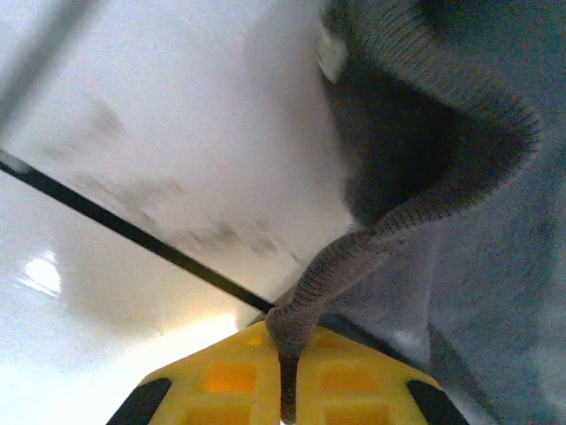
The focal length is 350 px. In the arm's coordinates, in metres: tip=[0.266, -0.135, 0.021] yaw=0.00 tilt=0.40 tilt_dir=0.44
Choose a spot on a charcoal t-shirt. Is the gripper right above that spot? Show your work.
Charcoal t-shirt: at (495, 293)
Spot straight below the gripper: (270, 314)
Error right in the picture ≈ 0.081 m
Error up in the picture ≈ -0.003 m
Picture right, in the arm's axes = (cos(yaw), sin(yaw)) = (cos(0.00), sin(0.00)) = (1.000, 0.000)
Picture up, in the arm's axes = (-sin(yaw), cos(yaw)) = (0.000, 1.000)
Move = error right * picture right + error up * picture up = 0.081 * (1.000, 0.000) + (-0.003) * (0.000, 1.000) = (0.081, -0.003) m
Target = tip + move = (0.266, -0.135) + (0.081, -0.003) = (0.347, -0.138) m
Length of the move = sqrt(0.081^2 + (-0.003)^2) = 0.081 m
Lined up (within 0.02 m)? 0.081 >= 0.02, so no
